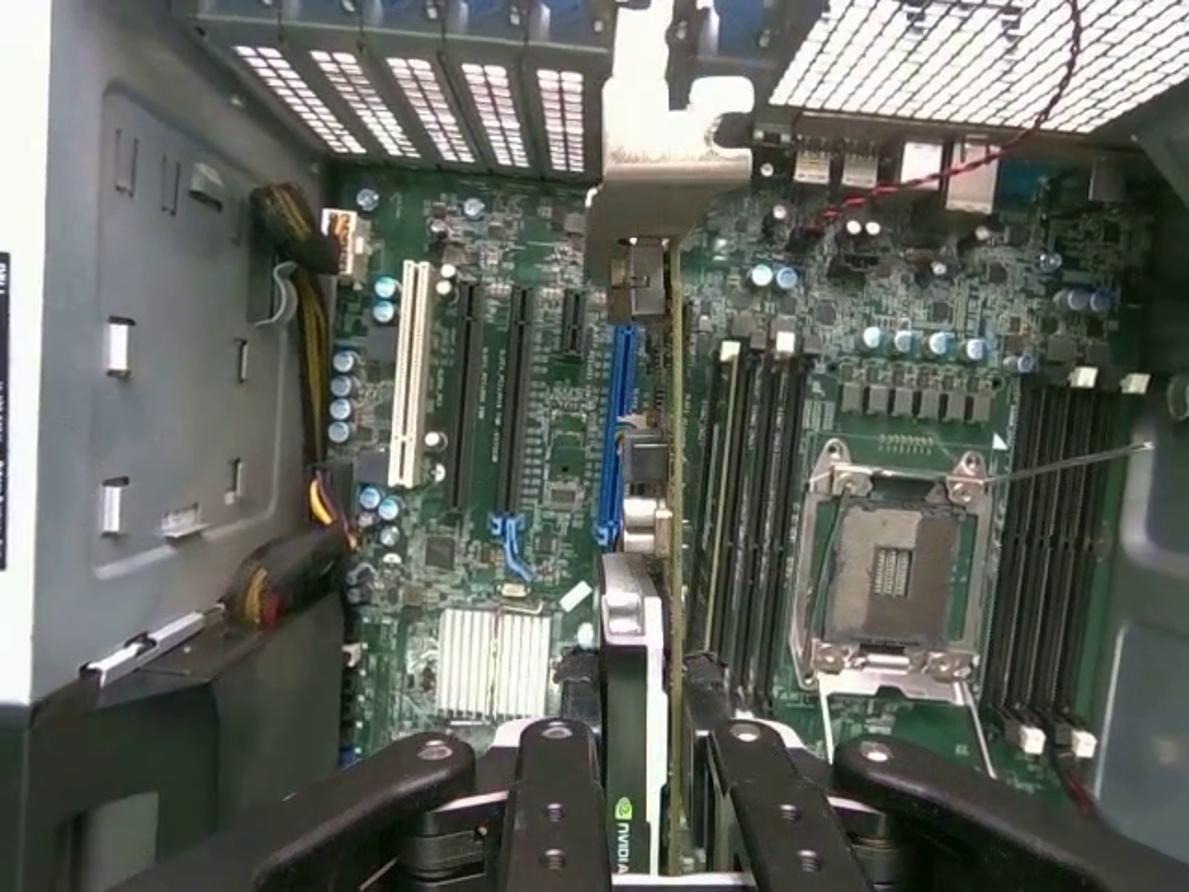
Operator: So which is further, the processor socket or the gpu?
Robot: processor socket
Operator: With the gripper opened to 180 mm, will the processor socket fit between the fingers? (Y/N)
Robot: Y
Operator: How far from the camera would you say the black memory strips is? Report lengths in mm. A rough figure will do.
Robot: 293
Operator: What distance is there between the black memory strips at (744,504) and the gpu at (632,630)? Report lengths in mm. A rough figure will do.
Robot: 167
